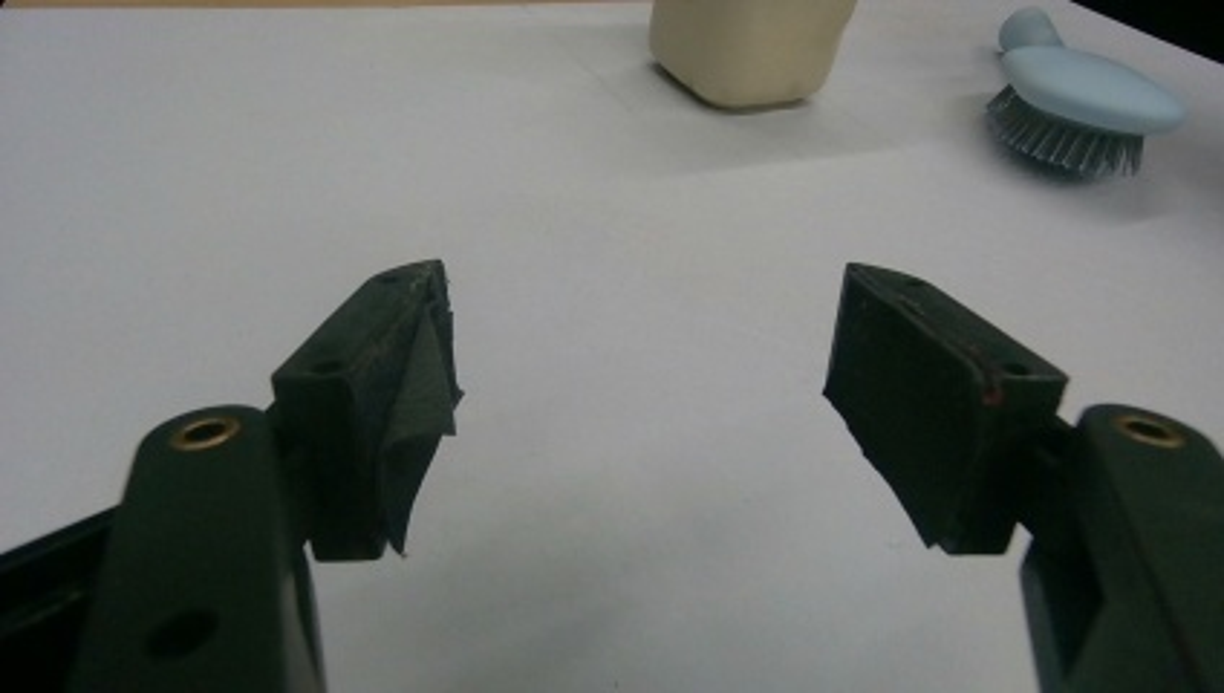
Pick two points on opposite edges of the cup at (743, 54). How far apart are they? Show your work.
Physical size ≈ 9.3 cm
Opposite edges: (653, 54), (835, 54)
Size in pixels = 835 - 653 = 182 px
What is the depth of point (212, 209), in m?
0.214
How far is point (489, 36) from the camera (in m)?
0.359
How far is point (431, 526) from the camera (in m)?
0.143
